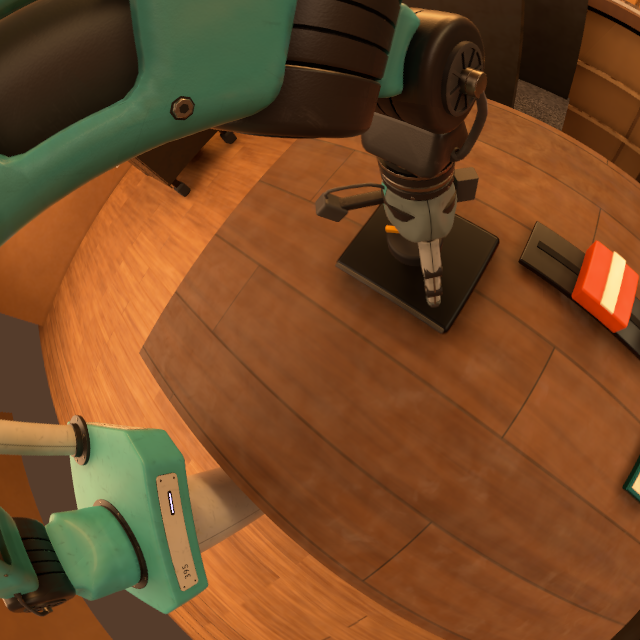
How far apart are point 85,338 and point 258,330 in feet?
8.135

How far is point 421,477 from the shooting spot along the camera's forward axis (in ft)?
1.005

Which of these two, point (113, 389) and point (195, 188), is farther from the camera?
point (195, 188)

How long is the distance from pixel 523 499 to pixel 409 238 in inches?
14.01

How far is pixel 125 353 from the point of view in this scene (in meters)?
1.648

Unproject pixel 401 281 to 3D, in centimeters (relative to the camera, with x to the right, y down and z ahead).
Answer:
(10.4, -4.9, 35.1)

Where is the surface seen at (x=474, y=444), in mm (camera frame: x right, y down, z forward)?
(192, 155, 296)

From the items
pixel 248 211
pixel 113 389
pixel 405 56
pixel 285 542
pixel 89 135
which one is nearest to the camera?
pixel 89 135

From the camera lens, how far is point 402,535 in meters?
0.290

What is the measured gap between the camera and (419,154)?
0.146 meters

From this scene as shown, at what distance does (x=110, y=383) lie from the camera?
5.408 feet

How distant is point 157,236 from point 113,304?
0.653 metres

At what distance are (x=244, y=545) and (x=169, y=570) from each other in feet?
3.788

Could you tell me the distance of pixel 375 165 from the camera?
0.442m

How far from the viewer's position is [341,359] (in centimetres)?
38.0

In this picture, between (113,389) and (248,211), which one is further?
(113,389)

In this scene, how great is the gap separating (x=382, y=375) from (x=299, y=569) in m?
1.255

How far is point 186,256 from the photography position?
1.641 meters

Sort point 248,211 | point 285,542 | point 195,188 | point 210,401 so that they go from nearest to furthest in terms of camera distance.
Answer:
point 210,401
point 248,211
point 285,542
point 195,188

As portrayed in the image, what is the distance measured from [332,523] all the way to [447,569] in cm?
18.0

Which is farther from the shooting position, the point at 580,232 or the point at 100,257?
the point at 100,257

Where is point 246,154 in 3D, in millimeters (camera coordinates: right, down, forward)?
(-517, -1165, 1728)

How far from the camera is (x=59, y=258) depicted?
7.634 feet
